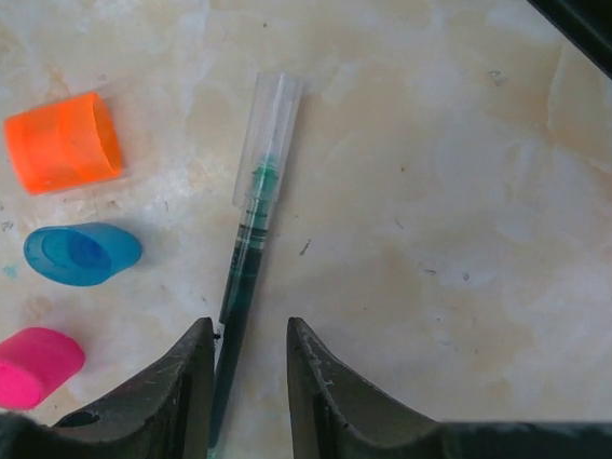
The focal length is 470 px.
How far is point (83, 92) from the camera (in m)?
0.156
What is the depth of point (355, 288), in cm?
16.3
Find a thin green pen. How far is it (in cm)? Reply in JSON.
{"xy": [277, 92], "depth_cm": 15.4}
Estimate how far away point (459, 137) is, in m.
0.154
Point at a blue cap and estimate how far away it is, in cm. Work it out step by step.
Location: (77, 254)
Opposite edges: (83, 224), (83, 285)
Apparent span = 285 − 224 = 61 px
True span ≈ 1.8 cm
Distance = focal length × true span / apparent span = 470 × 1.8 / 61 = 13.9 cm
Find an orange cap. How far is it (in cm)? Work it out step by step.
Location: (62, 139)
Opposite edges: (12, 161), (114, 131)
Apparent span = √((114 − 12)² + (161 − 131)²) = 106 px
True span ≈ 3.3 cm
Distance = focal length × true span / apparent span = 470 × 3.3 / 106 = 14.6 cm
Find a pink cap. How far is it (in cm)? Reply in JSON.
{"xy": [13, 375], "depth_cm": 14.0}
